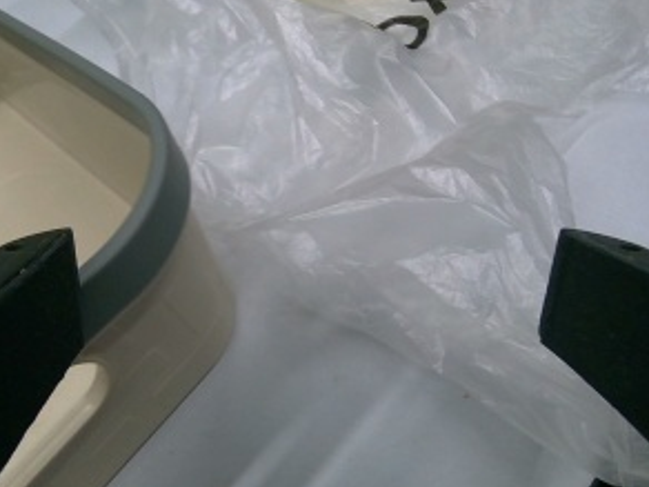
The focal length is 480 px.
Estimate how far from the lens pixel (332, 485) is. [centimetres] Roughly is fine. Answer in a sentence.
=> Pixel (332, 485) has a depth from the camera of 15 cm.
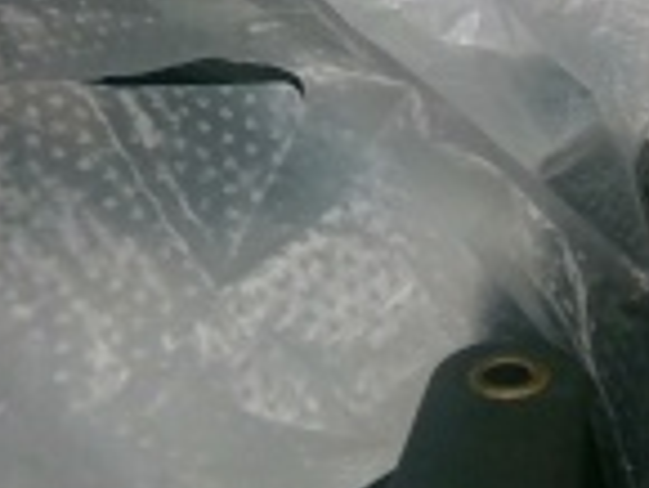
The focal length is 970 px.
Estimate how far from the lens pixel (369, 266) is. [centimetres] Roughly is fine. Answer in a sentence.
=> Pixel (369, 266) has a depth from the camera of 11 cm.
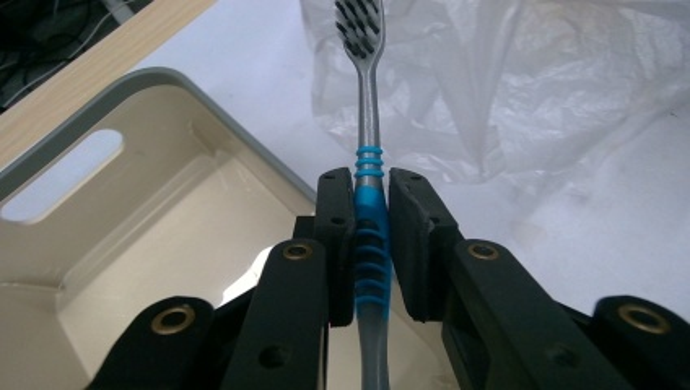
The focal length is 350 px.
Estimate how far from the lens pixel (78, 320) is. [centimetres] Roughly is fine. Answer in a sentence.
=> Pixel (78, 320) has a depth from the camera of 25 cm.
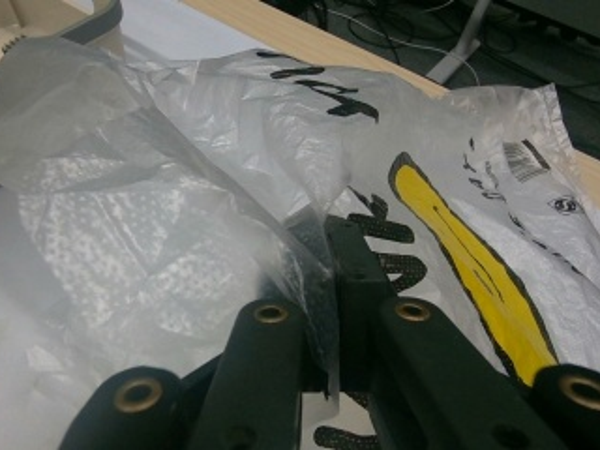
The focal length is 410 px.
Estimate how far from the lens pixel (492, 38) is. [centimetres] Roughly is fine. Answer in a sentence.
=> Pixel (492, 38) has a depth from the camera of 167 cm.
